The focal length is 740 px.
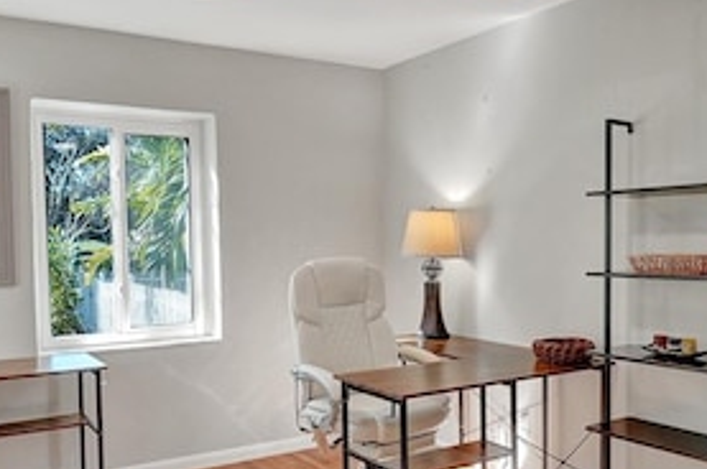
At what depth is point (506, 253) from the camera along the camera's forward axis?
4.06 m

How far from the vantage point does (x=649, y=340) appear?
3.34 m

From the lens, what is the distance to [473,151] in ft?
14.1

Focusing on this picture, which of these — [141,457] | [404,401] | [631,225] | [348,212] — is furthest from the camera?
[348,212]

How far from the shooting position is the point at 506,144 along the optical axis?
407cm

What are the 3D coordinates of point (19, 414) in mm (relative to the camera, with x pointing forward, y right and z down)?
(3680, -1691, 908)

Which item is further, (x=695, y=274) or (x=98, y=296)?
(x=98, y=296)

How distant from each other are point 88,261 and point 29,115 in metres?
0.86

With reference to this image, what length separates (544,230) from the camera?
3.84 m

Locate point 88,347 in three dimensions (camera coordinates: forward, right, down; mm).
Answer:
(4036, -1469, 627)

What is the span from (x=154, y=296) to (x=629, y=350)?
2.62 meters

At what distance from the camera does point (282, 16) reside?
3.79 meters

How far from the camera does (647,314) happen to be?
3353mm

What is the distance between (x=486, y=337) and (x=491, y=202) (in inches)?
30.2

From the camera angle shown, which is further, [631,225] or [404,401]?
[631,225]

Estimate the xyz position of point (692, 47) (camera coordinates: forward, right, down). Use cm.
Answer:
(315, 143, -79)

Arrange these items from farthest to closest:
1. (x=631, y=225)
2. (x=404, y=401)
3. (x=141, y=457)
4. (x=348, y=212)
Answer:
(x=348, y=212) > (x=141, y=457) > (x=631, y=225) > (x=404, y=401)

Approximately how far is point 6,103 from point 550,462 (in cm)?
329

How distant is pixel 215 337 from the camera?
14.2ft

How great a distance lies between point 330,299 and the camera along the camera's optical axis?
3.71 m

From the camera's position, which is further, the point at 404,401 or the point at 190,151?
the point at 190,151

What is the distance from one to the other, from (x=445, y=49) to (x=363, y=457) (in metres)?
2.53

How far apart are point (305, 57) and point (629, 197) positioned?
2.21 m
